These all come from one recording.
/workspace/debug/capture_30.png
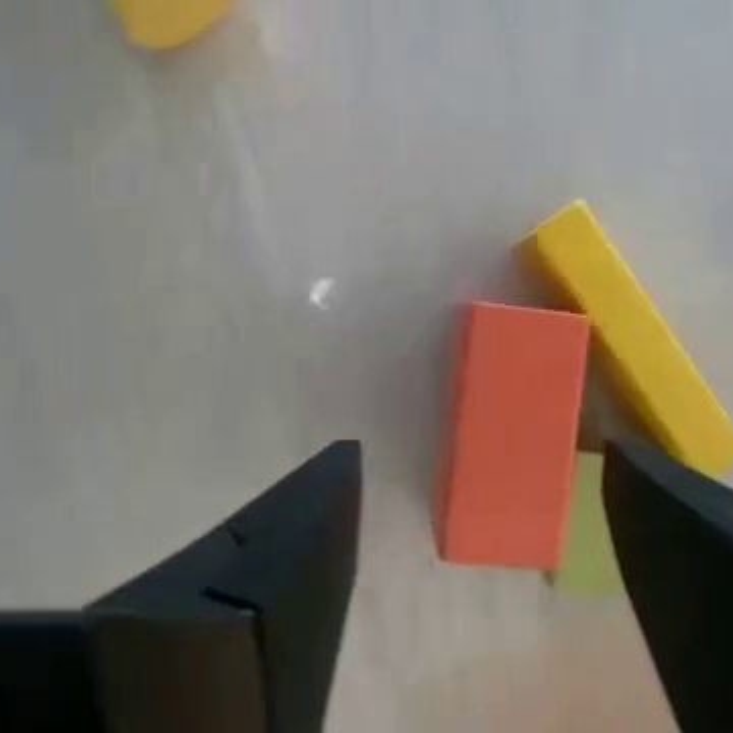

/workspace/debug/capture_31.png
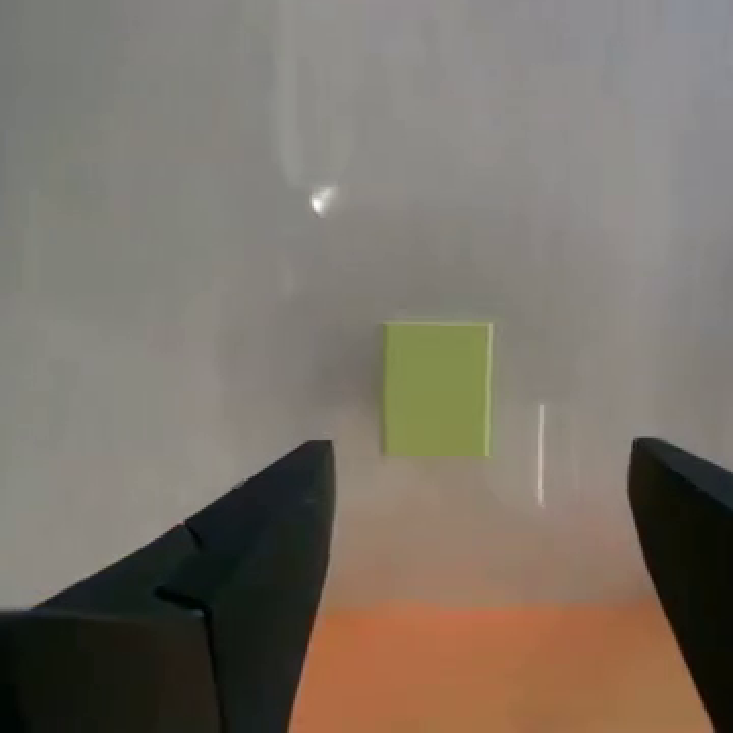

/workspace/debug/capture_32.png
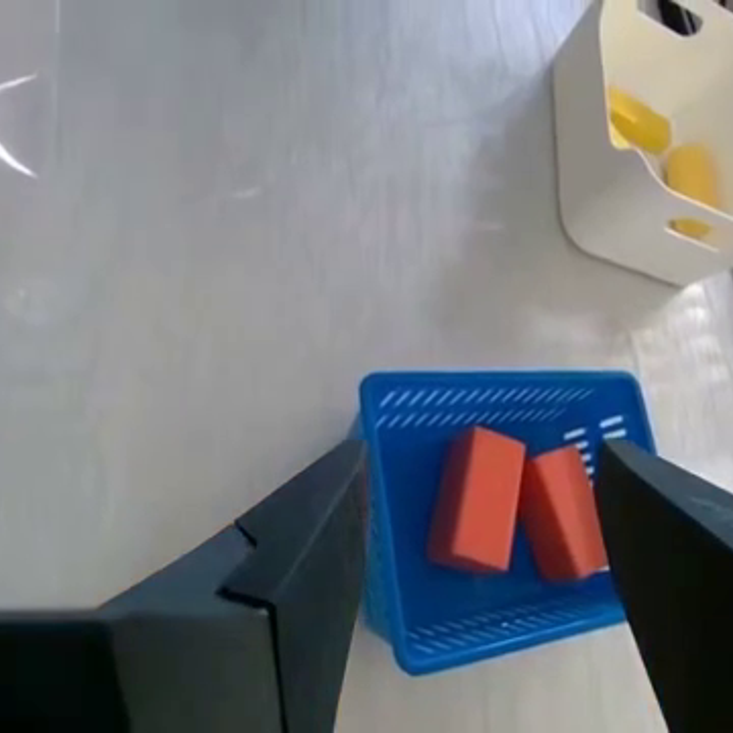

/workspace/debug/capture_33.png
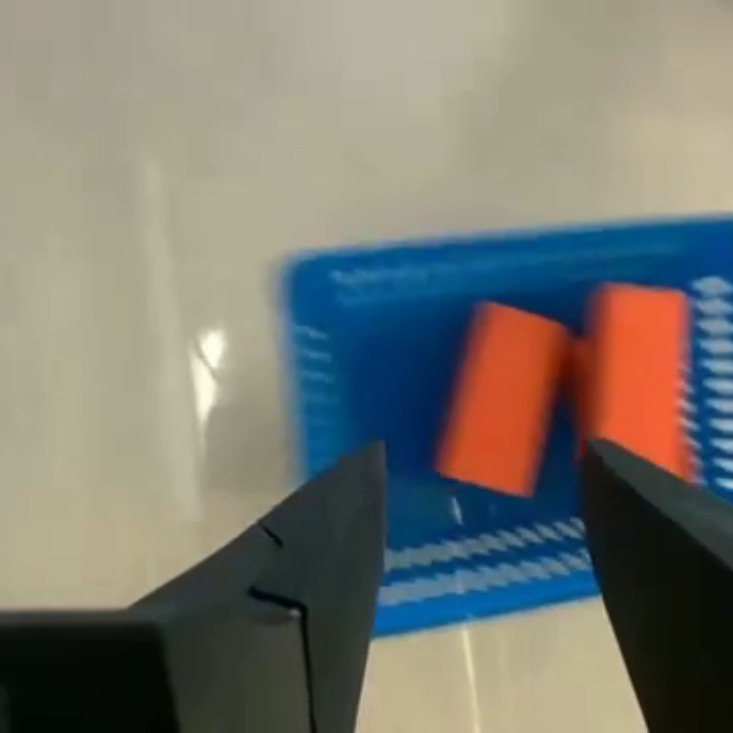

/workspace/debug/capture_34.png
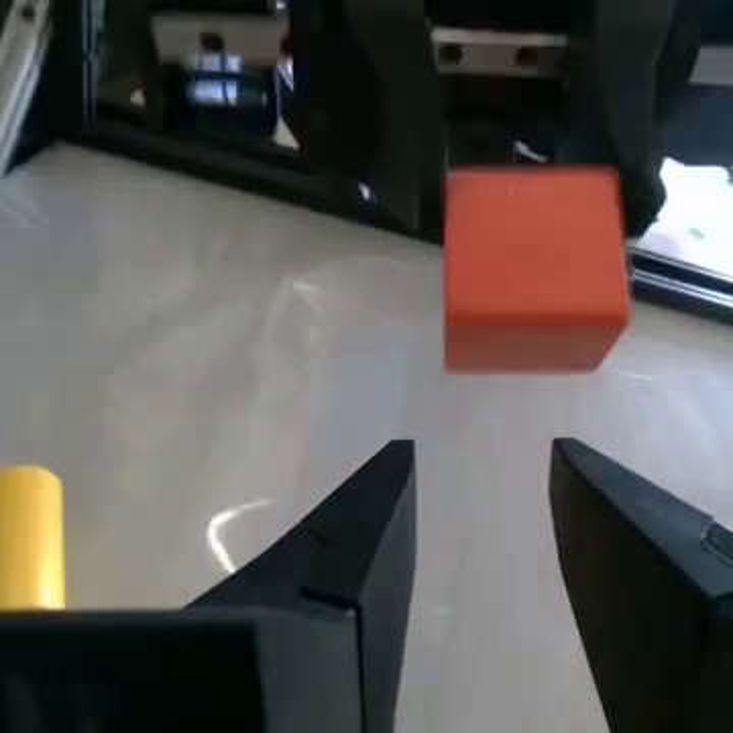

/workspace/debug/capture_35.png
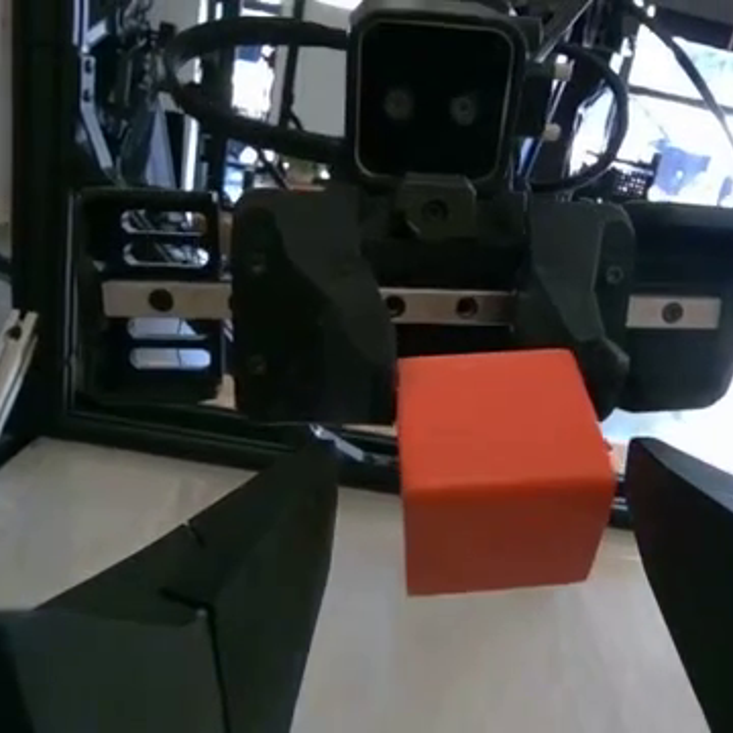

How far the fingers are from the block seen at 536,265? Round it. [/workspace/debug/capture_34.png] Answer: 3 centimeters.
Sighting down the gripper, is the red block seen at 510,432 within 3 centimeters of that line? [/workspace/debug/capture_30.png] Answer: yes
